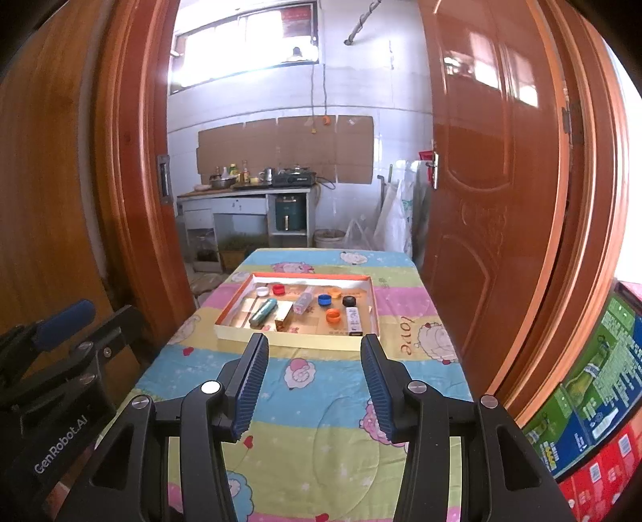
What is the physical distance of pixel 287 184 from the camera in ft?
5.801

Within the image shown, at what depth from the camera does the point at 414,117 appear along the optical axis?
72.00 inches

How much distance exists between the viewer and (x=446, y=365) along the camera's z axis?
35.9 centimetres

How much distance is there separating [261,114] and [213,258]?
1.481m

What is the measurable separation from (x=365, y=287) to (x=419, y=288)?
15.0cm

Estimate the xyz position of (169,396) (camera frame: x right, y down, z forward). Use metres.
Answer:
(-0.227, 0.187, 0.299)

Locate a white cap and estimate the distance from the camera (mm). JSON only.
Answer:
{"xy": [262, 290], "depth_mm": 568}

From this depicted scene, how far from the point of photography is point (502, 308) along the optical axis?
1.796ft

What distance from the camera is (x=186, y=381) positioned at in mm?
334

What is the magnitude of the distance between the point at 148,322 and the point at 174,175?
2658mm

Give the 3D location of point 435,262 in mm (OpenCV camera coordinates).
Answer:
(576, -58, 1102)

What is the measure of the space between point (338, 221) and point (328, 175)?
1.475 ft

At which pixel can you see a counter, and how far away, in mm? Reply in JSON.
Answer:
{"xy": [245, 193], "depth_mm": 1812}

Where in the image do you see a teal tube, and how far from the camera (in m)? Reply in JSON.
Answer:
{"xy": [263, 311], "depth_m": 0.494}

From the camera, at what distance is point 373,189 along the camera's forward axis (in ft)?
7.150

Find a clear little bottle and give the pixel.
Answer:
(303, 301)

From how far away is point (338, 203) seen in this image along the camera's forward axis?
226.8 centimetres

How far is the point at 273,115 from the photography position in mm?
1992

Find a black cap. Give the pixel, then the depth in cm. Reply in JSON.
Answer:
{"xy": [349, 300], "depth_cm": 52.4}

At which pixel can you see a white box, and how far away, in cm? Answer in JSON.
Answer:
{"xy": [353, 320], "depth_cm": 46.2}

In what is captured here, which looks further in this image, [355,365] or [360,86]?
[360,86]

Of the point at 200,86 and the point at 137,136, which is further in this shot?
the point at 200,86

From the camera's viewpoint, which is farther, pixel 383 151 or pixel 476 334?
pixel 383 151
